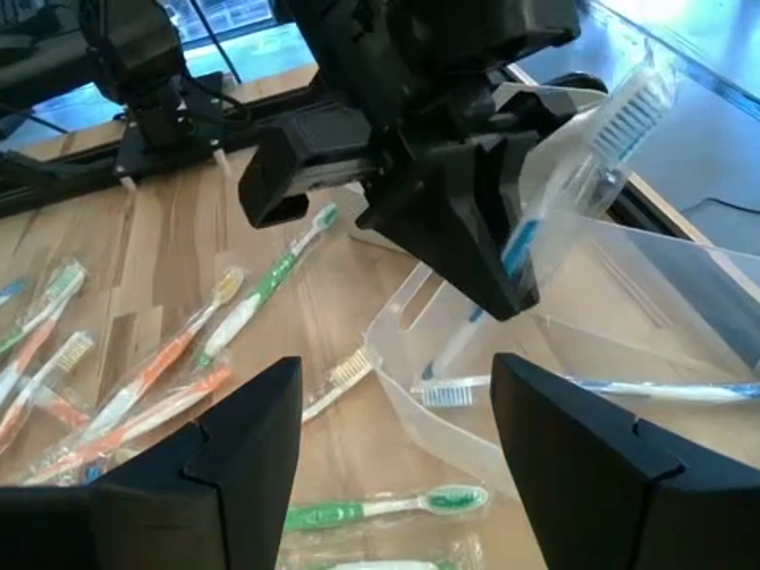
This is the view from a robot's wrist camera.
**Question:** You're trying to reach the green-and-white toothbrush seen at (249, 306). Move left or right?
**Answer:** left

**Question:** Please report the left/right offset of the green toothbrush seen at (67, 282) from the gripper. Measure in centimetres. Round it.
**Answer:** left by 26

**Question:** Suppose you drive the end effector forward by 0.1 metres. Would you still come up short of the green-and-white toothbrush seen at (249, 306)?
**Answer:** yes

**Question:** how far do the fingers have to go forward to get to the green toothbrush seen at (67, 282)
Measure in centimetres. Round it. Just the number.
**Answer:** 32

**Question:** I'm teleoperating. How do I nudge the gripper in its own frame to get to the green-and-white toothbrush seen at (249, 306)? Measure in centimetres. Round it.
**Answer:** left by 9 / down by 10 / forward by 27

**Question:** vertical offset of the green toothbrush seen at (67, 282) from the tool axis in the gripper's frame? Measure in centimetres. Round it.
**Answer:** down by 10

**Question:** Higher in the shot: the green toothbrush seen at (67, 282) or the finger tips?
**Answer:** the green toothbrush seen at (67, 282)

